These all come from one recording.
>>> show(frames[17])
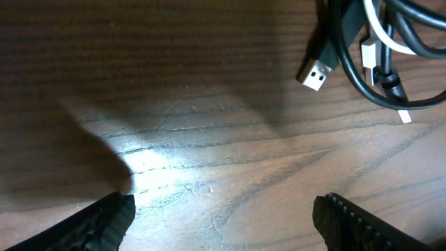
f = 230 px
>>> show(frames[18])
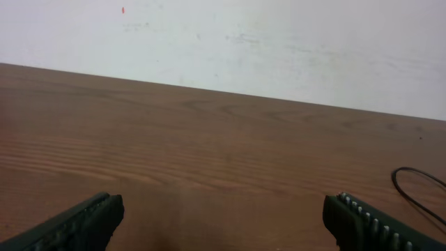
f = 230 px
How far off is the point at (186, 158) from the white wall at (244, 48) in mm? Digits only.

322

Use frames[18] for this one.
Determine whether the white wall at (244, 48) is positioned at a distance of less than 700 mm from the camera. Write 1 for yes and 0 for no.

1

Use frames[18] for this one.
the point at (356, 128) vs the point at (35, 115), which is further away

point at (356, 128)

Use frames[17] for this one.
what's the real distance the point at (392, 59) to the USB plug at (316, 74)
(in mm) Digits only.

58

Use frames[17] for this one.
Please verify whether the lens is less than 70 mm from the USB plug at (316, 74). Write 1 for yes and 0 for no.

0

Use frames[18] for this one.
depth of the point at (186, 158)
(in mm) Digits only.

369

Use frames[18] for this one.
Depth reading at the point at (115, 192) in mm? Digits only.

291

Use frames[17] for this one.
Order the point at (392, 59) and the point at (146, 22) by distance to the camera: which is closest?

point at (146, 22)

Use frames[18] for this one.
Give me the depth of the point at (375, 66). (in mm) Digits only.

589

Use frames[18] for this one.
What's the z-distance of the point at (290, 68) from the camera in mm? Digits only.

584

